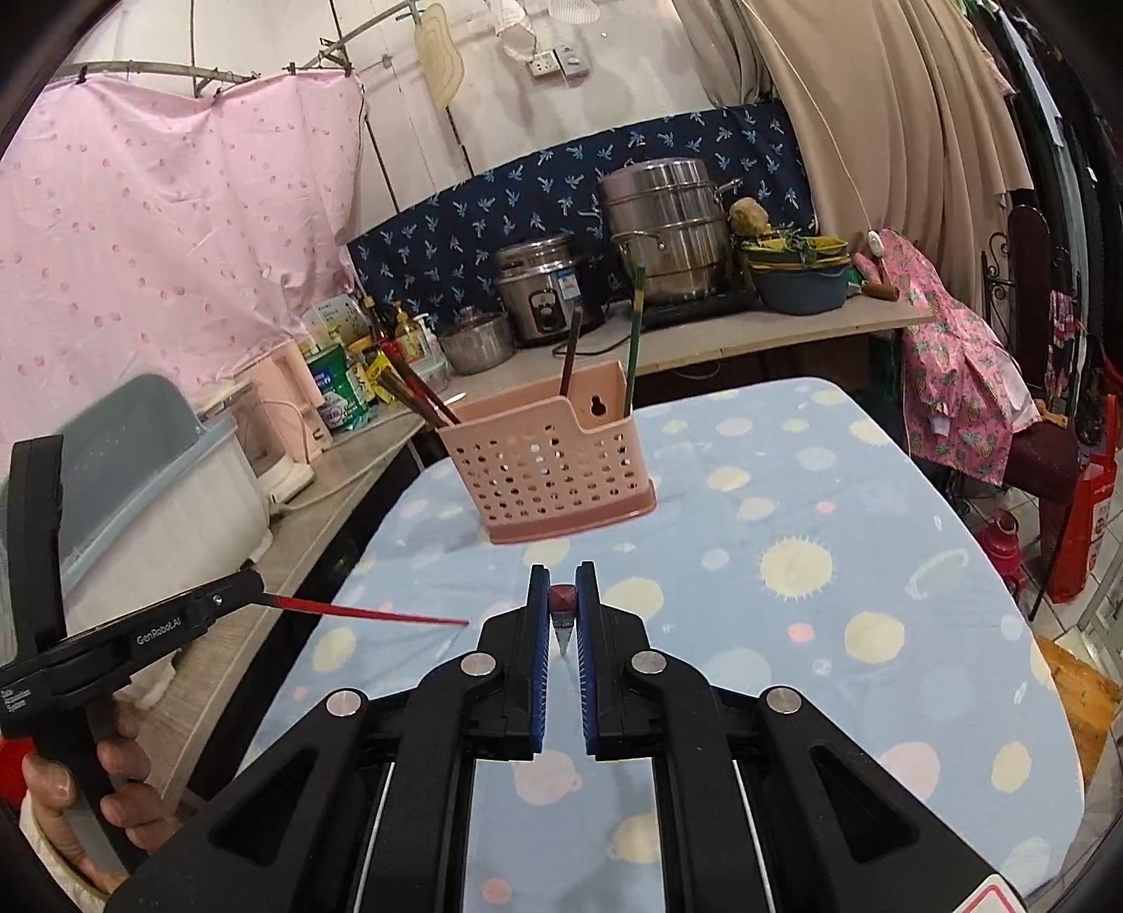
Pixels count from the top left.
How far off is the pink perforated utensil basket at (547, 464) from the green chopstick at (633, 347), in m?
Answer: Approximately 0.136 meters
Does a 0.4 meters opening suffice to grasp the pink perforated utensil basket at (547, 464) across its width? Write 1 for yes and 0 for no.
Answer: 1
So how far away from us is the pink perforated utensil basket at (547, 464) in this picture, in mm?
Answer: Approximately 413 millimeters
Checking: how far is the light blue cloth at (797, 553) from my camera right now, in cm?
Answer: Approximately 32.0 centimeters
